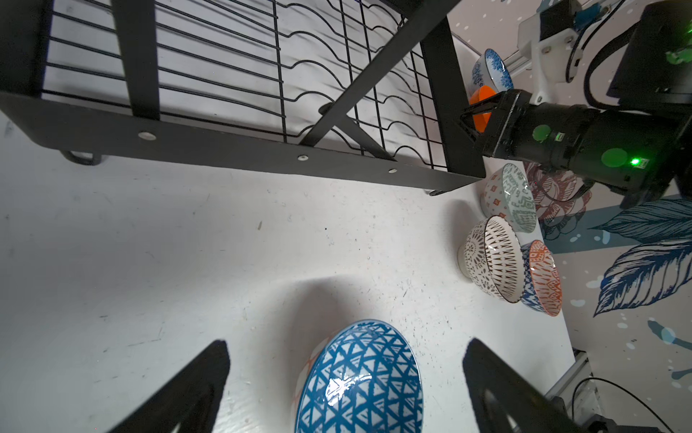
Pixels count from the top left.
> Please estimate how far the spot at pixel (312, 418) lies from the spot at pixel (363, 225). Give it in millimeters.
The distance of the spot at pixel (312, 418) from the spot at pixel (363, 225) is about 174 mm.
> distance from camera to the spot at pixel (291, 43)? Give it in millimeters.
Looking through the camera, the spot at pixel (291, 43) is about 272 mm away.
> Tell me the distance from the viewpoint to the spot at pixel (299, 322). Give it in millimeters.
The depth of the spot at pixel (299, 322) is 219 mm.
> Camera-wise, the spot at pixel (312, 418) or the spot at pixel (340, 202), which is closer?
In the comparison between the spot at pixel (312, 418) and the spot at pixel (340, 202), the closer to the camera is the spot at pixel (312, 418).
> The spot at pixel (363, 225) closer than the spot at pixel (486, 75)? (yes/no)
yes
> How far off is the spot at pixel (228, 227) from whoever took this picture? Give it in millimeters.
Relative to the camera, the spot at pixel (228, 227) sits at a depth of 203 mm.
